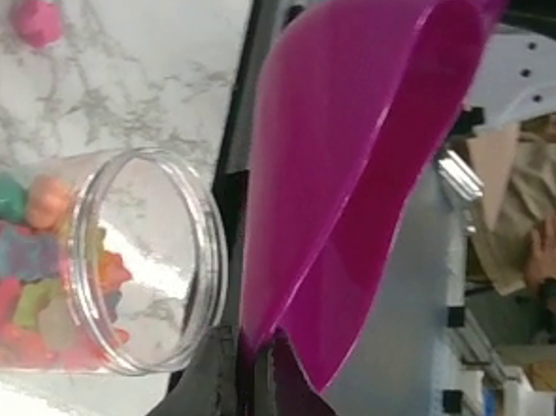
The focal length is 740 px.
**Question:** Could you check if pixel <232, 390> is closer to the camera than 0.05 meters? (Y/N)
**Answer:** N

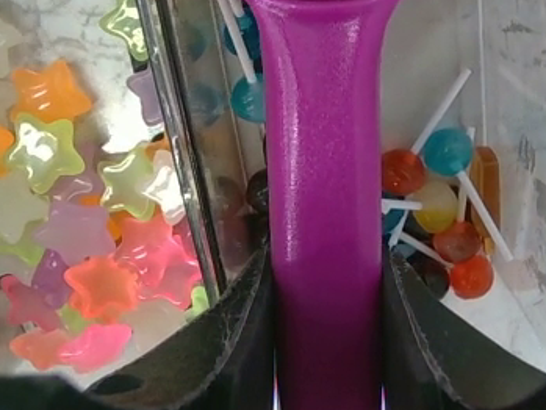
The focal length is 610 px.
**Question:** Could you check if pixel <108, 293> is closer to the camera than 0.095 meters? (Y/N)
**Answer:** N

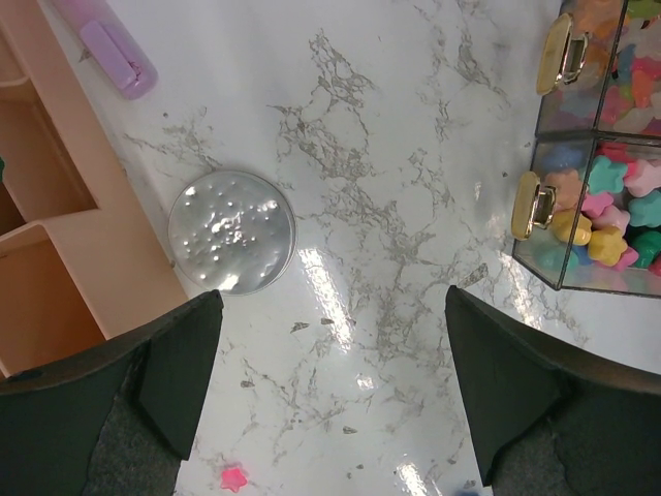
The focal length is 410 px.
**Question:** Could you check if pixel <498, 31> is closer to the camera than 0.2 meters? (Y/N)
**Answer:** N

